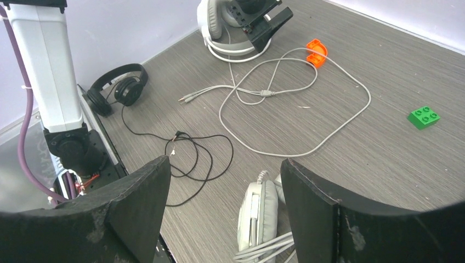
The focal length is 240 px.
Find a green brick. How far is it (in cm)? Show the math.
Position in the image: (423, 117)
Opposite edges: (415, 125), (431, 109)
Span in pixels = sqrt((431 - 415)**2 + (125 - 109)**2) = 23 px
Physical span ~ 3.9 cm
Depth = focal length * physical span / span in pixels = 240 * 3.9 / 23 = 40.7 cm
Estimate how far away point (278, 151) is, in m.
0.457
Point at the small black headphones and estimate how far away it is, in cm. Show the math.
Position in the image: (128, 87)
Opposite edges: (88, 104), (147, 74)
Span in pixels = sqrt((147 - 88)**2 + (104 - 74)**2) = 66 px
Physical span ~ 16.2 cm
Depth = focal length * physical span / span in pixels = 240 * 16.2 / 66 = 58.9 cm
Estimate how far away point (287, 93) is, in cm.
52.9
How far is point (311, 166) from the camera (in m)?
0.430
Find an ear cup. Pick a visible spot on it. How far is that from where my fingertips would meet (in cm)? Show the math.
Where the fingertips would meet: pixel (224, 163), depth ~ 14.9 cm
Ear cup: pixel (99, 105), depth ~ 56.9 cm
Forward = object depth - fingertip depth = 56.9 - 14.9 = 42.0 cm
Right of the fingertips ~ -31.1 cm
Down from the fingertips ~ -8.8 cm
Straight-line distance = sqrt(forward**2 + right**2 + down**2) = sqrt(42.0**2 + (-31.1)**2 + (-8.8)**2) = 53.0 cm
